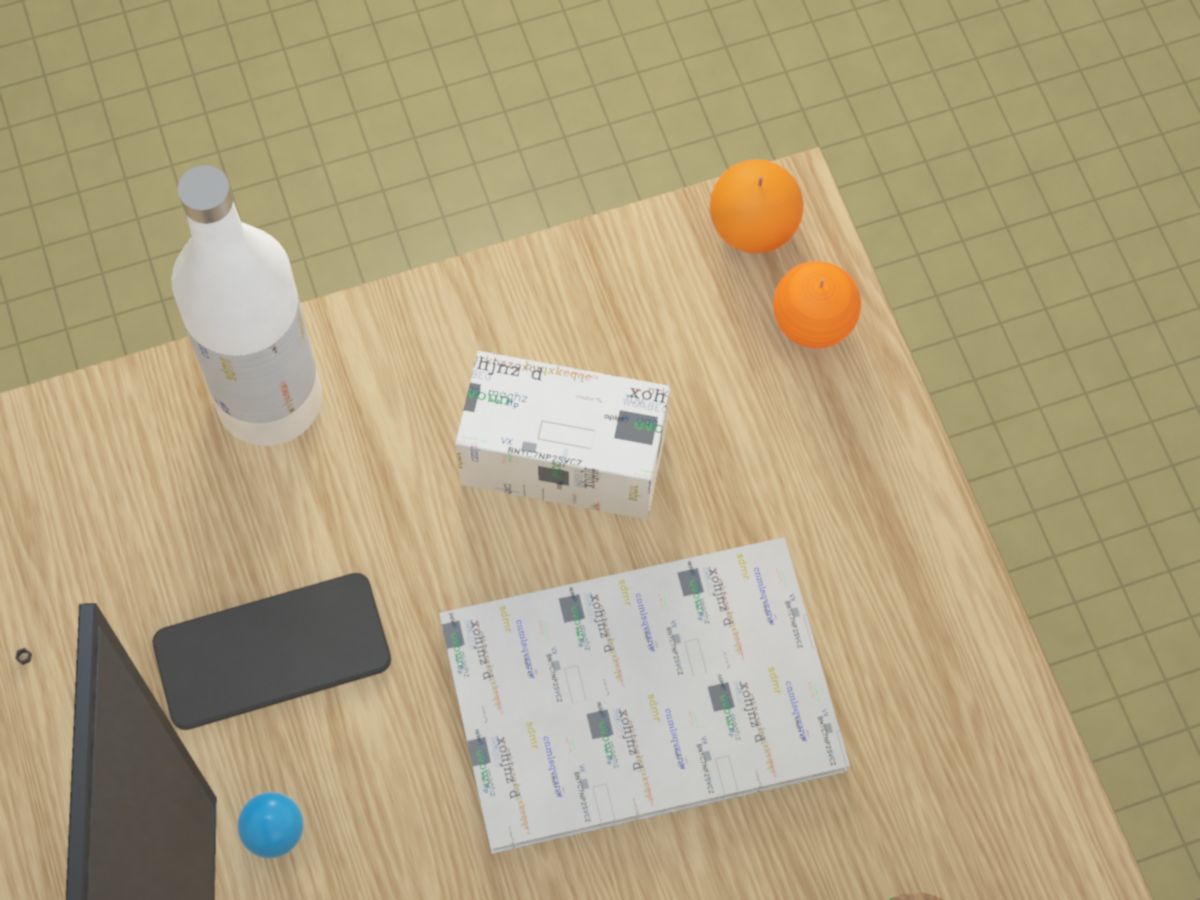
Q1. The phone at pixel (271, 651) is how far from the camera? Measure in m.
A1. 1.5m

Q2. Can you measure the book at pixel (641, 694) to the bottle at pixel (243, 317)? Measure in m.
A2. 0.4m

Q3. Depth estimate for the spot at (235, 778), please. Measure in m.
A3. 1.5m

Q4. Range to the bottle at pixel (243, 317)? Measure in m.
A4. 1.4m

Q5. How far does the box at pixel (562, 434) lie from the point of view of this shot? Measure in m.
A5. 1.5m

Q6. What is the Euclidean distance between the spot at (768, 330) and the box at pixel (562, 434)? Measure in m.
A6. 0.2m

Q7. Is it more than 0.96m from the camera to the book at pixel (641, 694)?
A7. Yes

